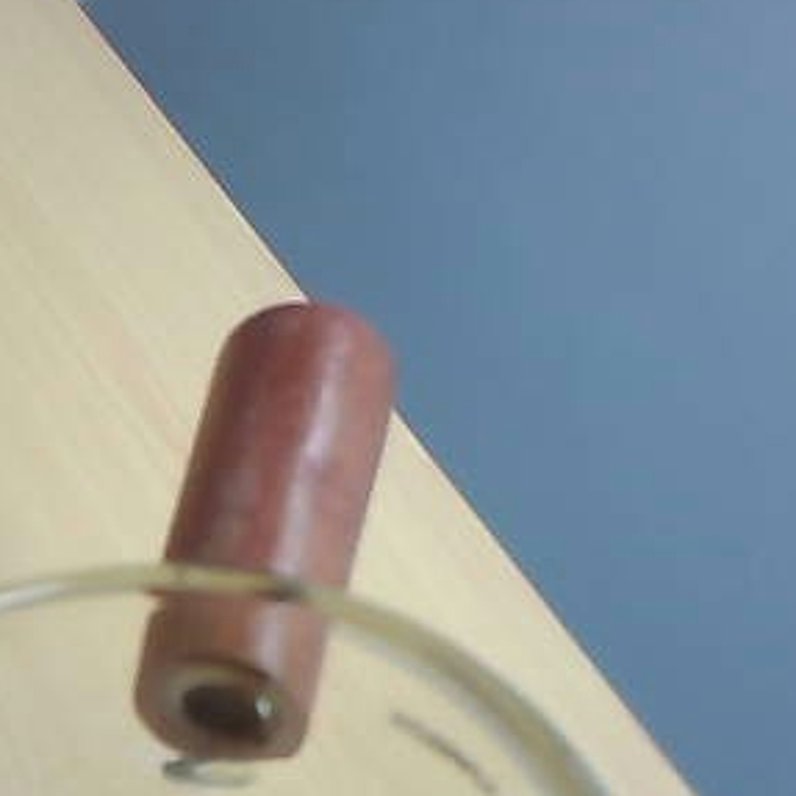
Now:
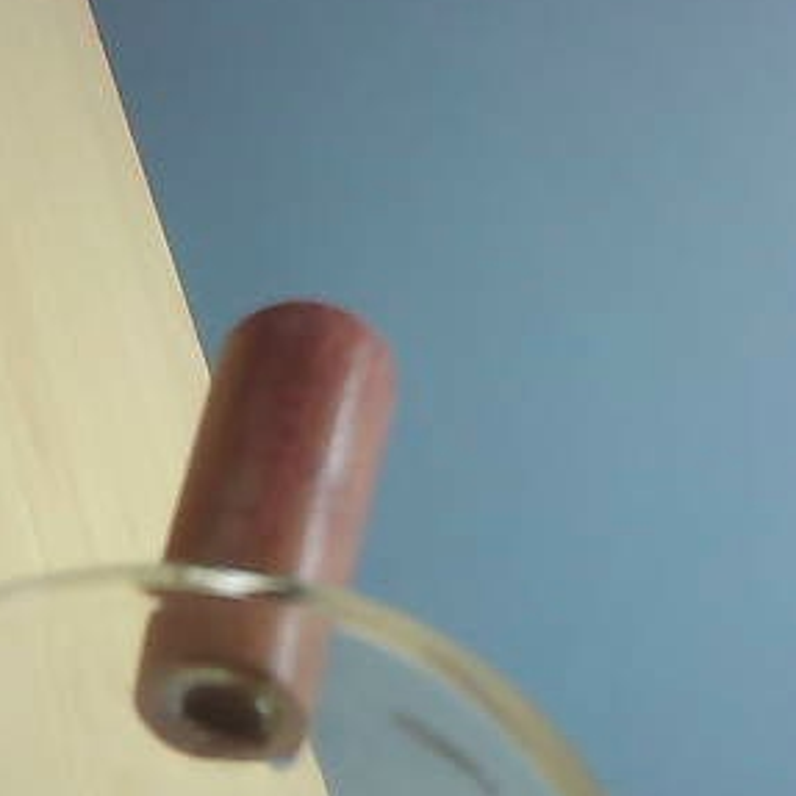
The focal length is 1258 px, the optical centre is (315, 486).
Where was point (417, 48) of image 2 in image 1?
out of view
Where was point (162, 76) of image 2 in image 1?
[211, 64]
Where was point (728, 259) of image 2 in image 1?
out of view
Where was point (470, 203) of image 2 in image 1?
[546, 57]
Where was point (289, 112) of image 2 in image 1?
[340, 45]
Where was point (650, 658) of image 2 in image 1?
out of view
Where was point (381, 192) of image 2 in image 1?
[455, 84]
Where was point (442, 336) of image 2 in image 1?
[567, 199]
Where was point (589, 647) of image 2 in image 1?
out of view
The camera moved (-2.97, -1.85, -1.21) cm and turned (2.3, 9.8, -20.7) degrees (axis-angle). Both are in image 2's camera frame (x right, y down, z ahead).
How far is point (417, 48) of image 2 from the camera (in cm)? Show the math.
In image 1: out of view, so can't triangulate
Estimated depth ≈ 202.5 cm
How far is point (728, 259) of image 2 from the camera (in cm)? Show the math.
In image 1: out of view, so can't triangulate
Estimated depth ≈ 167.0 cm
